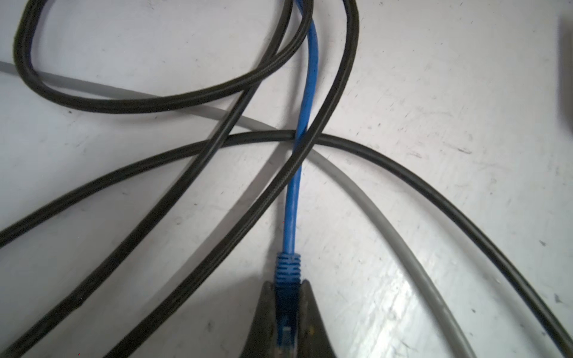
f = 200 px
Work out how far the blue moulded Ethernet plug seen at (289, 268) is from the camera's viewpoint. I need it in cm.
9.3 centimeters

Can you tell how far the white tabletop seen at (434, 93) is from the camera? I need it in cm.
13.5 centimeters

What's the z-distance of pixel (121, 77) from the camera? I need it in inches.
5.1 inches

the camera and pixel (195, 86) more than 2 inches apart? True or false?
True

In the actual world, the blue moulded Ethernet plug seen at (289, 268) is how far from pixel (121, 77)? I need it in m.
0.151 meters

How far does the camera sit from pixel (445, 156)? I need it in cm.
12.2 centimeters

